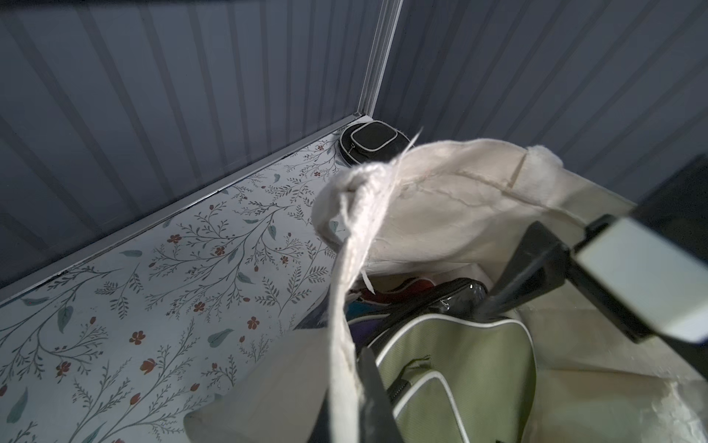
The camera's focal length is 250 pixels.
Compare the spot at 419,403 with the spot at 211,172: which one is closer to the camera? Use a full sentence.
Of the spot at 419,403 and the spot at 211,172, the shallower in depth is the spot at 419,403.
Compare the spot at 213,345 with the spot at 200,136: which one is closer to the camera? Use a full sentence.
Of the spot at 213,345 and the spot at 200,136, the shallower in depth is the spot at 213,345.
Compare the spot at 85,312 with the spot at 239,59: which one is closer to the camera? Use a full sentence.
Of the spot at 85,312 and the spot at 239,59, the shallower in depth is the spot at 85,312.
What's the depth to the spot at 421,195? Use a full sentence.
The camera is separated from the spot at 421,195 by 17.8cm.
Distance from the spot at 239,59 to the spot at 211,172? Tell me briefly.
Straight-line distance, the spot at 211,172 to the spot at 239,59: 20.2cm.
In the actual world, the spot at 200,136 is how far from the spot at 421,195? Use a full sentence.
Taking depth into account, the spot at 200,136 and the spot at 421,195 are 41.9cm apart.
